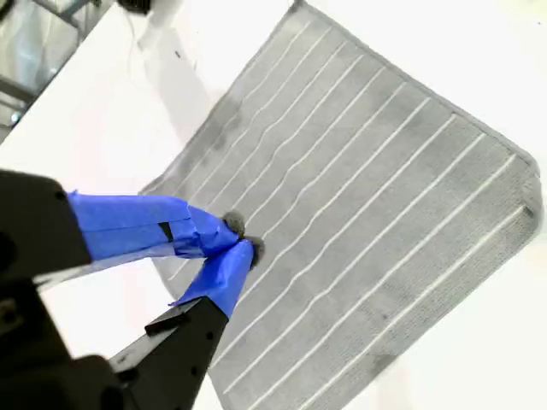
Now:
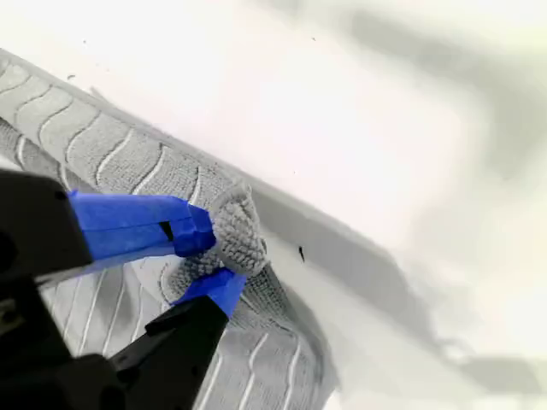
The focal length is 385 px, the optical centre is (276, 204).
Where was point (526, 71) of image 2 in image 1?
out of view
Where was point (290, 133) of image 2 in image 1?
[490, 111]
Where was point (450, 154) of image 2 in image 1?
out of view
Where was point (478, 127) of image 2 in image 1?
out of view
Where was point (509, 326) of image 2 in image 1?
out of view
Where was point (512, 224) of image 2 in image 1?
out of view
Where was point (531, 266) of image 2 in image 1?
out of view
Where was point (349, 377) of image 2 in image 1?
[457, 312]
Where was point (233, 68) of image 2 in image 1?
[459, 47]
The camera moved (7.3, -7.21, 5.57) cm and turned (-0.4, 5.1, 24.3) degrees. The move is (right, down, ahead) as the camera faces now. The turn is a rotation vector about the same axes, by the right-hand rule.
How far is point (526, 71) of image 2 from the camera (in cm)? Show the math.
Match in image 1: out of view, so can't triangulate
Depth by eye ~ 14.9 cm
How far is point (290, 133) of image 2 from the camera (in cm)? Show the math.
Match in image 1: (490, 111)
Lens distortion: small
With the camera's turn undone = (490, 111) rotated by (0.4, -5.1, -24.3) degrees = (394, 42)
Disparity in x = 394 - 290 = 104 px
Pixels from centre = 394 - 276 = 118 px
Depth = (focal length * move right - pixels from centre * move ahead) / disparity = (385 * 7.3 - 118 * 5.57) / 104 = (2810.5 - 657.26) / 104 = 2153.24 / 104 = 20.7 cm
